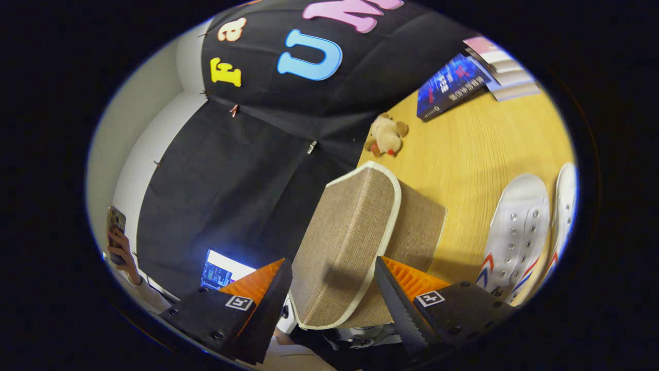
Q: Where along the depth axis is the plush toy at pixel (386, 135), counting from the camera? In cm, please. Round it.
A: It's 50 cm away.
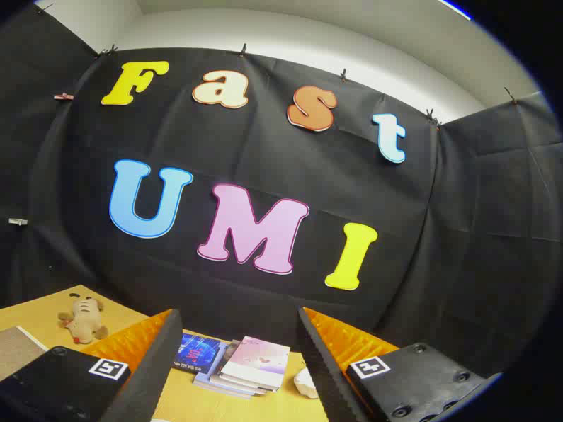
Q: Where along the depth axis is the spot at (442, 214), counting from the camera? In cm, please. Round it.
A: It's 98 cm away.
